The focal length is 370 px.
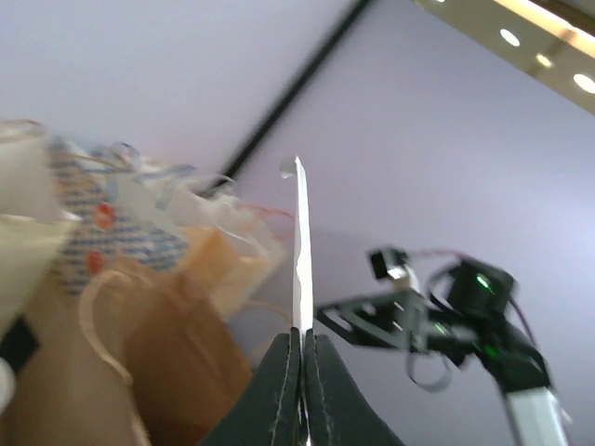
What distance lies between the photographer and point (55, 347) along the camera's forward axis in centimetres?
40.7

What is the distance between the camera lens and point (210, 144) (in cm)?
90.1

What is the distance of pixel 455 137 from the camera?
0.827 metres

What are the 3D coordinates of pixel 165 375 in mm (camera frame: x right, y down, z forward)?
(-185, 209, 502)

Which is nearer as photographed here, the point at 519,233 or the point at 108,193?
the point at 108,193

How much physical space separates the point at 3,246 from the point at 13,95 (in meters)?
0.242

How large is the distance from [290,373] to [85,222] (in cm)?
63.0

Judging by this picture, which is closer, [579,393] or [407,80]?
[579,393]

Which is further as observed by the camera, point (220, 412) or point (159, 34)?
point (159, 34)

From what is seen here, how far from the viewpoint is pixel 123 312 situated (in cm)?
47.5

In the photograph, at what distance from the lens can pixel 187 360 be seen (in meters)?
0.488

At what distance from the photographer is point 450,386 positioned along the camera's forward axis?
792 millimetres

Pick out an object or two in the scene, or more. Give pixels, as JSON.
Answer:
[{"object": "thin white strip", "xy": [299, 251]}]

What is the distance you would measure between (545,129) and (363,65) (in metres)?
0.437

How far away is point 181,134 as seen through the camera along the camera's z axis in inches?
31.94

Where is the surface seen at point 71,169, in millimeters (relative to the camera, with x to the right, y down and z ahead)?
(-384, -95, 611)

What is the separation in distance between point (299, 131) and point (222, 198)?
0.271 metres

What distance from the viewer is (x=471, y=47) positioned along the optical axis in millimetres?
821
